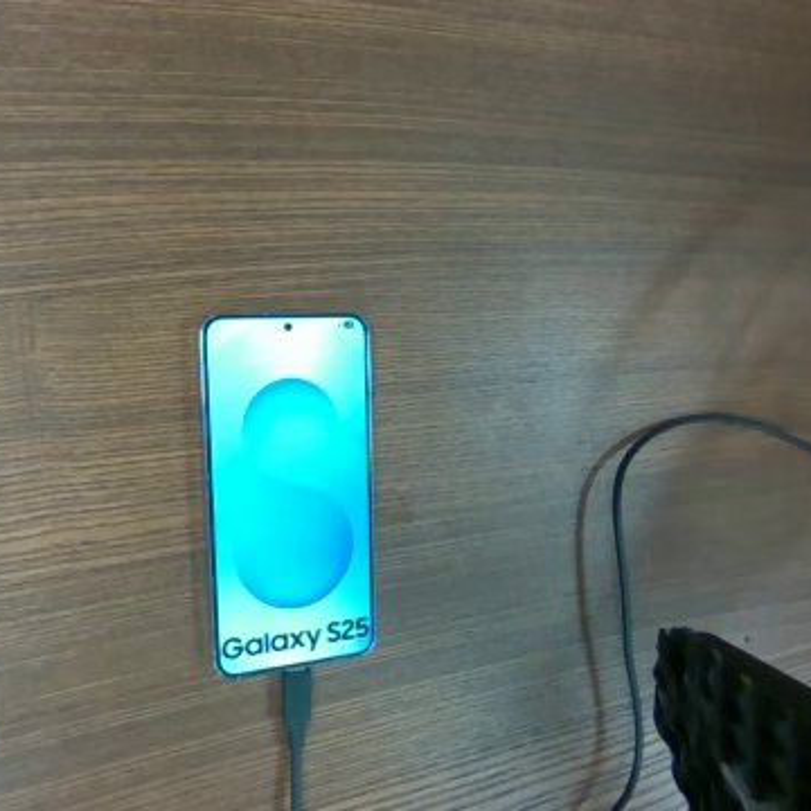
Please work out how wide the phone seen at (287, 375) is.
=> 6.8 centimeters
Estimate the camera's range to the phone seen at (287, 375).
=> 29.5 centimeters
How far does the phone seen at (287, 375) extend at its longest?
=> 14.4 centimeters
